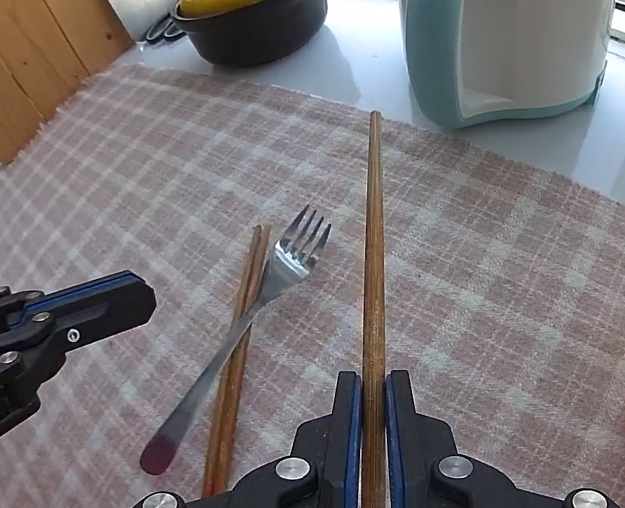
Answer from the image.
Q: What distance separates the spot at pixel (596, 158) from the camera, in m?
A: 0.249 m
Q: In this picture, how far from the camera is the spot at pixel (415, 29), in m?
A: 0.211 m
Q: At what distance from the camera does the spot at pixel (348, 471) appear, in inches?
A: 3.1 in
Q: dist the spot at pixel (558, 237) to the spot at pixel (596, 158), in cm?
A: 8.2 cm
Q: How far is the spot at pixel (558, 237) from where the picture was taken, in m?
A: 0.226 m
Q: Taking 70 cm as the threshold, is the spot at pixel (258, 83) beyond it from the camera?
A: no
